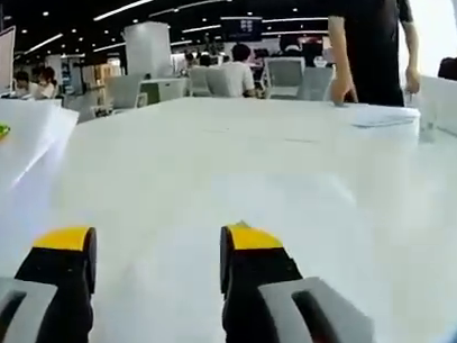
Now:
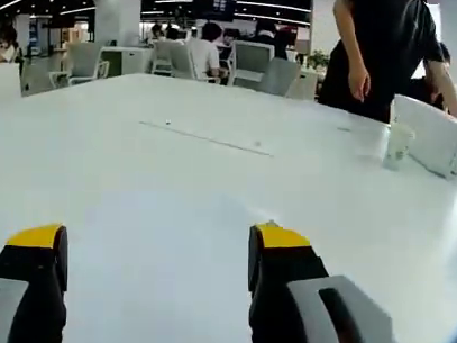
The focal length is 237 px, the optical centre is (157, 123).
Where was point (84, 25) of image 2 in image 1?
[116, 61]
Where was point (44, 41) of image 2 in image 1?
[77, 79]
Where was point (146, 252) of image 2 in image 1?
[242, 213]
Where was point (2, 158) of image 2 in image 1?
[81, 165]
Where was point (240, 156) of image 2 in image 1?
[296, 146]
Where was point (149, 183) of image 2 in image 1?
[227, 170]
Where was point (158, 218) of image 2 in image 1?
[243, 191]
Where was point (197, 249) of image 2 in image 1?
[281, 206]
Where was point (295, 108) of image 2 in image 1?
[333, 108]
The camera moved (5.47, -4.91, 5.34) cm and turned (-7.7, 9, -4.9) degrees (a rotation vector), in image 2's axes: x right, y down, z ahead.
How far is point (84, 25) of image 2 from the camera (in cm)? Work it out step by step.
In image 1: (116, 61)
Lens distortion: too large to triangulate
Depth ≈ 492.0 cm
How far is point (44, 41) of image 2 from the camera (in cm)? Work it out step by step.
In image 1: (77, 79)
Lens distortion: too large to triangulate
Depth ≈ 458.7 cm
